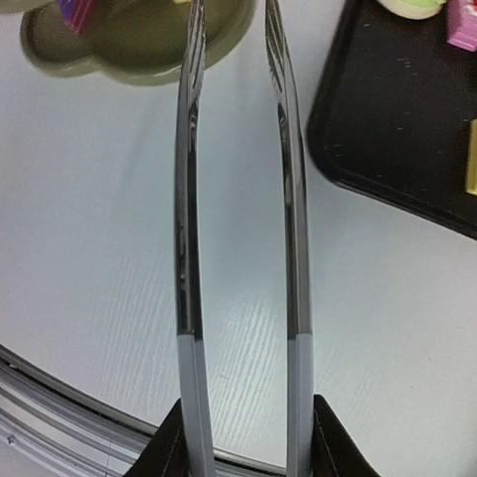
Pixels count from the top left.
The sideways and vertical offset from the gripper's axis to the black tray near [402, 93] is 0.13 m to the right and 0.09 m up.
The axial distance from the jaws to the pink cake is 0.20 m.
For a straight-on approach to the pink cake, shift the end effector 0.18 m to the right and 0.15 m up.
The along-axis distance from the fingertips to the black tray works out to 0.21 m.
